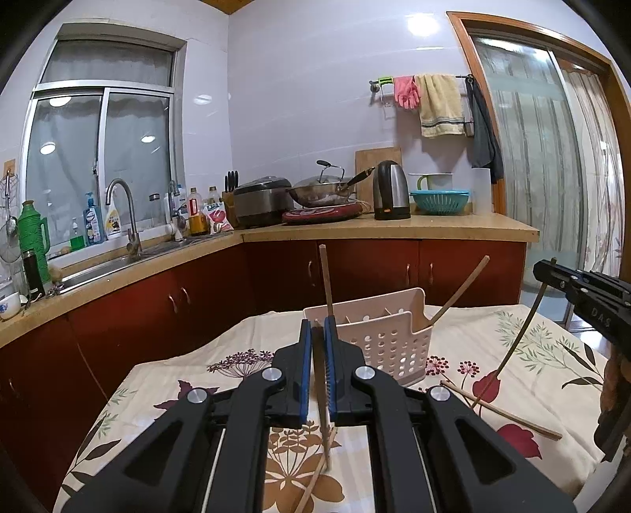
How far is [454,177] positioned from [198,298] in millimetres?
1312

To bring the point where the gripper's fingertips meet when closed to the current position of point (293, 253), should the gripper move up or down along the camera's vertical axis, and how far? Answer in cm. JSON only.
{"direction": "up", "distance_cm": 8.1}

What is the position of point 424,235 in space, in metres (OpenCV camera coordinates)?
(0.330, -0.091, 0.688)

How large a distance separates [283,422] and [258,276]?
1.028 metres

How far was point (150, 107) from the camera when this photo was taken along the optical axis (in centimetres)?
110.7

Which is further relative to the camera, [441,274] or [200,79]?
[200,79]

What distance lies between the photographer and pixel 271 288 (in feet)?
3.426

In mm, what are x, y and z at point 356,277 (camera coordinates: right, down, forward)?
(138, 41, 839)

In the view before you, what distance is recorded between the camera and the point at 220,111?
4.814ft

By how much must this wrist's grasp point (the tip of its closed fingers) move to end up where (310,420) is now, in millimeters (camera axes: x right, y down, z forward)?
(-9, 193, 171)

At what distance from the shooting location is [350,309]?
353mm

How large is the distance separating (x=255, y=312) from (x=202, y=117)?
54.56 inches

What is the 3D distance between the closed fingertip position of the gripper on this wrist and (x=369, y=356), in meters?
0.214

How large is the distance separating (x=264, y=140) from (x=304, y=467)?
5.610ft

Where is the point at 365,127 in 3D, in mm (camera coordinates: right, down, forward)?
(271, -772, 1179)

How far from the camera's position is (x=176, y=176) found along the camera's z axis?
132.8 cm

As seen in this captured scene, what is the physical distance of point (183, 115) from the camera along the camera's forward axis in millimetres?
1194

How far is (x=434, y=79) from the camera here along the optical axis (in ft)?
2.751

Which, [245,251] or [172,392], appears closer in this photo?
[172,392]

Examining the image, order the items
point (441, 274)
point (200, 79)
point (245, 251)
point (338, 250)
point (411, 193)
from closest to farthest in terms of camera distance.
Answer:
point (441, 274) < point (338, 250) < point (411, 193) < point (245, 251) < point (200, 79)

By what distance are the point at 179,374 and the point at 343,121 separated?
1407 millimetres

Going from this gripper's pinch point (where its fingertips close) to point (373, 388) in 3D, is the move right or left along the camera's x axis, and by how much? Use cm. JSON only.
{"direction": "right", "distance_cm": 1.7}

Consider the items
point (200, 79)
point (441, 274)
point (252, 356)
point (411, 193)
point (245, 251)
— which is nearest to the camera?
point (252, 356)

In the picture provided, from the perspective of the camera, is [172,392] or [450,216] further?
[450,216]

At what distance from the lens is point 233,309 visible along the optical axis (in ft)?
3.219

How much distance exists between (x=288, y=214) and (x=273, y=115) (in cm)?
88.0

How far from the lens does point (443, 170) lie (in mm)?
1068
